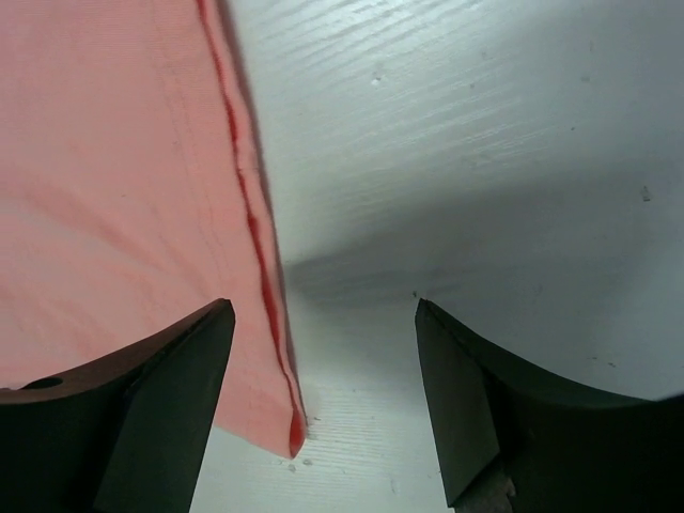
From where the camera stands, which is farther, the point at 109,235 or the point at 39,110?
the point at 109,235

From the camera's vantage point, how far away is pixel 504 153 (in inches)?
4.62

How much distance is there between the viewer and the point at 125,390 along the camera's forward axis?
0.08 meters

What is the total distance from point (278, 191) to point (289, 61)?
4.4 cm

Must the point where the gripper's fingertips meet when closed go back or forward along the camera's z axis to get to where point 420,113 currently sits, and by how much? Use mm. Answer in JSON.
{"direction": "back", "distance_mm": 29}

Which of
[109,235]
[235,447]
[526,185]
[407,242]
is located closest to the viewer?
[526,185]

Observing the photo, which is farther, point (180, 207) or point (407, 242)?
point (180, 207)

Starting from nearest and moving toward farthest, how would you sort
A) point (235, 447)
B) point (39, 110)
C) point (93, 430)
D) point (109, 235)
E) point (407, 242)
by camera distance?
point (93, 430)
point (407, 242)
point (39, 110)
point (109, 235)
point (235, 447)

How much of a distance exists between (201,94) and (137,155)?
44mm

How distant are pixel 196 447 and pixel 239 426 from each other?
0.14 metres

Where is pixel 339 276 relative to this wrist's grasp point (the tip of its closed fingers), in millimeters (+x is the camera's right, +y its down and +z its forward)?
(5, -11, 11)

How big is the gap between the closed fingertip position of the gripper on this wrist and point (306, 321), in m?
0.03

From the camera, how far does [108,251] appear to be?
0.20 meters

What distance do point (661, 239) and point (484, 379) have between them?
0.07 m

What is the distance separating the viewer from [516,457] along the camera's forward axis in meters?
0.07

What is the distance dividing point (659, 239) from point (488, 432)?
0.08m

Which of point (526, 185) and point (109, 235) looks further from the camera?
point (109, 235)

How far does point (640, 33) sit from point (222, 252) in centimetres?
15.0

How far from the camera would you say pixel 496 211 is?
12.6 cm

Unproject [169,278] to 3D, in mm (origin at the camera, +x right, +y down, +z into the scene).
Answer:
(-81, 7, 195)

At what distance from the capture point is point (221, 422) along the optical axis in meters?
0.24

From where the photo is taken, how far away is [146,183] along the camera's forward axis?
0.561 feet

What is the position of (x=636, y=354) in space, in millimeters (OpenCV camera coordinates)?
(95, 29, 133)

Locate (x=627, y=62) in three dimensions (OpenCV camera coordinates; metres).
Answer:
(0.067, -0.047, 0.098)

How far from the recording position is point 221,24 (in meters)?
0.13

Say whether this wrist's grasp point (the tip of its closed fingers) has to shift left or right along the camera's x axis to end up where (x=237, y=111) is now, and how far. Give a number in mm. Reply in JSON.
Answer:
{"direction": "left", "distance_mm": 28}

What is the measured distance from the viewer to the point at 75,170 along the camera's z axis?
17.7cm
